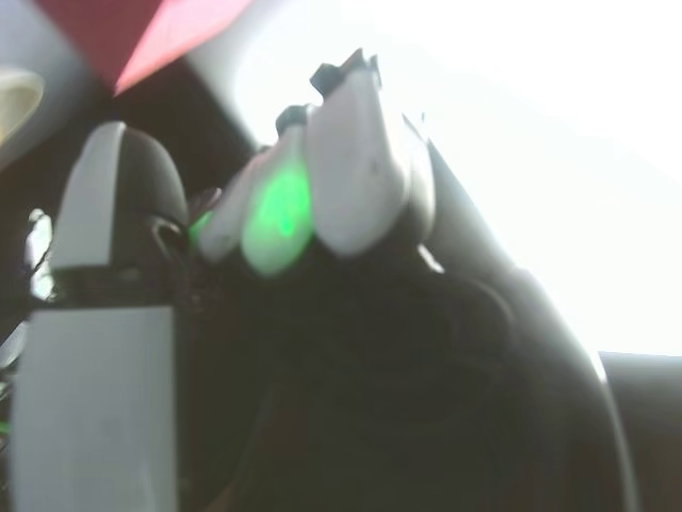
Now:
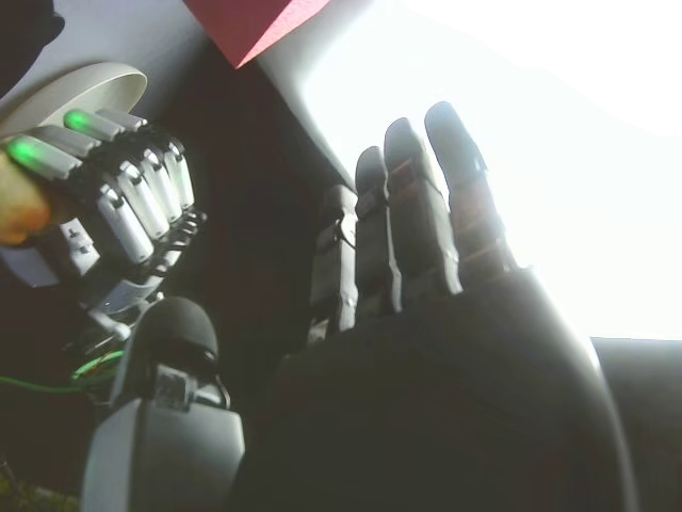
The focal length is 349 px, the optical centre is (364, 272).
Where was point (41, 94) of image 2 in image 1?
out of view
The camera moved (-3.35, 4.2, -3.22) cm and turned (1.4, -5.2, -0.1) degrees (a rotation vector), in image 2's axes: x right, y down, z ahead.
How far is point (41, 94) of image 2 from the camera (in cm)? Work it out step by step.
Same point in image 1: out of view, so can't triangulate
Estimated depth ≈ 28.1 cm
